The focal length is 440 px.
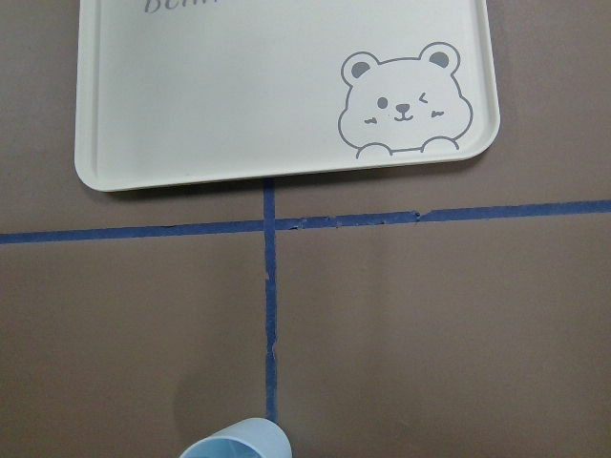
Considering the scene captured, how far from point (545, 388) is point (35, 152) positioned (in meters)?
0.502

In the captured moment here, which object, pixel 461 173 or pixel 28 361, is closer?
pixel 461 173

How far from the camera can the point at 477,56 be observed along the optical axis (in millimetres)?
378

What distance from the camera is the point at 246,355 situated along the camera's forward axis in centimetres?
37.5

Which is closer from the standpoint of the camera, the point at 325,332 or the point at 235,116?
the point at 325,332

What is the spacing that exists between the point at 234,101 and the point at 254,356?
0.229 meters

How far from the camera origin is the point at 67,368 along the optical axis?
1.311 feet

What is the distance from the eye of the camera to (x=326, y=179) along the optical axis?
1.263ft

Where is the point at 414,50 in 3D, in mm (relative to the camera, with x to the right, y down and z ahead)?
(95, -156, 388)

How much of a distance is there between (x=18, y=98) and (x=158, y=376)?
31.6cm

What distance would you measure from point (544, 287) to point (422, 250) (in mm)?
97

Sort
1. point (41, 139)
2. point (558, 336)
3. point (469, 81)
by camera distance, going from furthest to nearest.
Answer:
point (41, 139), point (469, 81), point (558, 336)

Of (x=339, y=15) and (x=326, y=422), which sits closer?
(x=326, y=422)

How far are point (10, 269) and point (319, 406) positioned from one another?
0.320 meters

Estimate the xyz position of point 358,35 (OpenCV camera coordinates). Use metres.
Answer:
(0.047, -0.173, 0.398)

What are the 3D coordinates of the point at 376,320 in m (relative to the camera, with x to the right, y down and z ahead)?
(0.057, 0.076, 0.362)

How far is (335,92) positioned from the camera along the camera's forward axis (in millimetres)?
394

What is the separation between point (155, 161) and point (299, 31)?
18.0cm

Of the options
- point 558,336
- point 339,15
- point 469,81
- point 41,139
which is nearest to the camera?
point 558,336

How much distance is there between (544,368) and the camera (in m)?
0.338

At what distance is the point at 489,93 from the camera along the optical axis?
0.370m

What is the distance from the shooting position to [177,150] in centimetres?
41.0

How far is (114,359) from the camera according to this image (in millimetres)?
394
